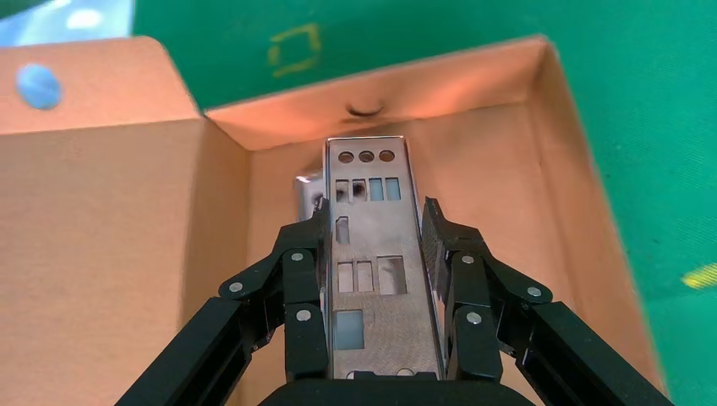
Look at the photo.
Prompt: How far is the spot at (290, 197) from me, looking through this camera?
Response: Around 211 mm.

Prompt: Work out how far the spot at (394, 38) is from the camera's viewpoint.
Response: Around 235 mm.

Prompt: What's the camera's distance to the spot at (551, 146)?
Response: Around 182 mm.

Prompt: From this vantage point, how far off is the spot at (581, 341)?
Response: Around 88 mm.

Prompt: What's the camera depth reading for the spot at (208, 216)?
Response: Around 176 mm.

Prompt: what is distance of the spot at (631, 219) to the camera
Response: Around 175 mm.

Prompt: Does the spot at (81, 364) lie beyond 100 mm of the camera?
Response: Yes.

